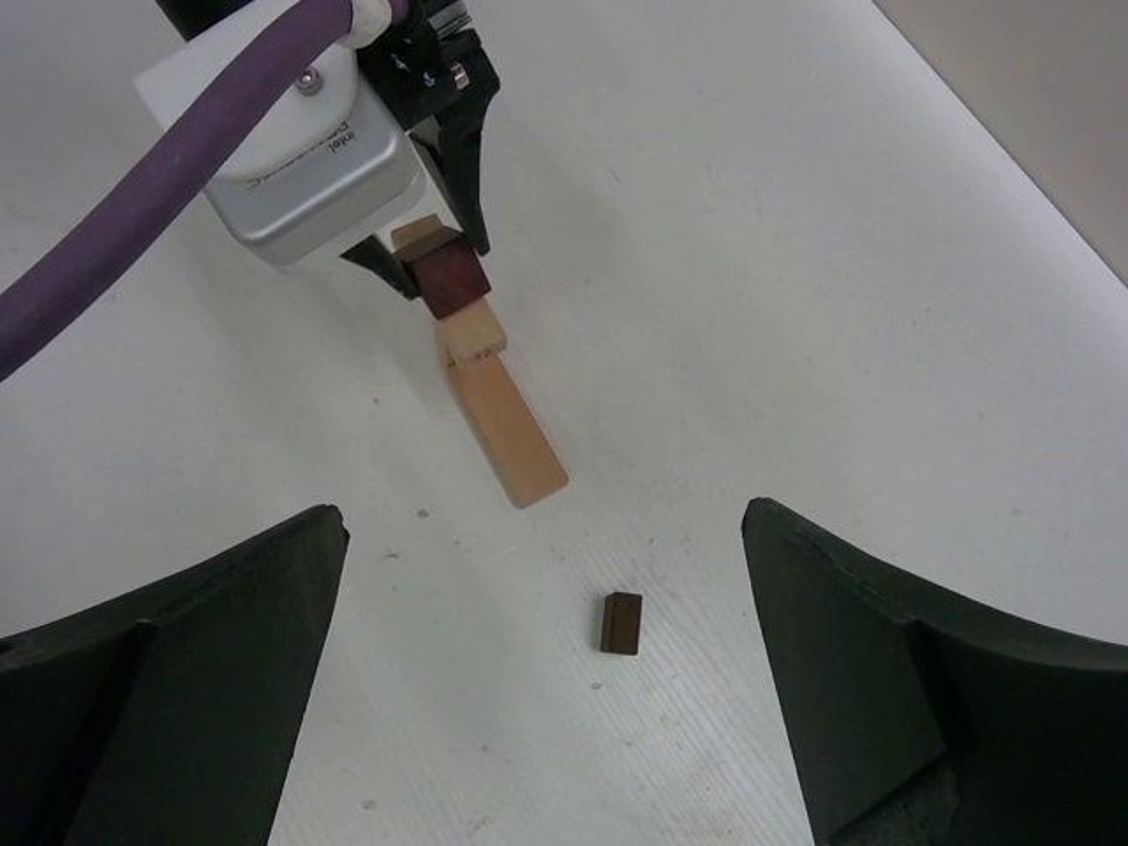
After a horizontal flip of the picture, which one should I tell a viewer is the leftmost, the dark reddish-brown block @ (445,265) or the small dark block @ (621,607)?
the small dark block
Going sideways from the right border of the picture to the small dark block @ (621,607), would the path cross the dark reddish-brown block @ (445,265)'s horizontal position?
no
